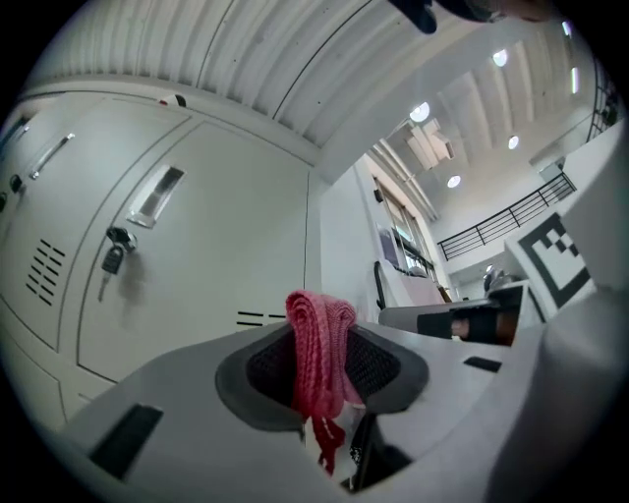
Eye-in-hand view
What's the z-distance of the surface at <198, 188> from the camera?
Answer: about 16.3 centimetres
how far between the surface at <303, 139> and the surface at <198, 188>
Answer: about 129.8 centimetres
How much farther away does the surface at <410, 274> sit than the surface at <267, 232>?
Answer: about 95.5 centimetres
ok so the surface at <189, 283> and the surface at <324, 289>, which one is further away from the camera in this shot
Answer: the surface at <324, 289>
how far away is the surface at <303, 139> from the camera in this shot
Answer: about 111.7 centimetres
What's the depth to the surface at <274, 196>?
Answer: about 24.1 centimetres
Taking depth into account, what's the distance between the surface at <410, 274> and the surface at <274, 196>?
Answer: about 131.4 centimetres
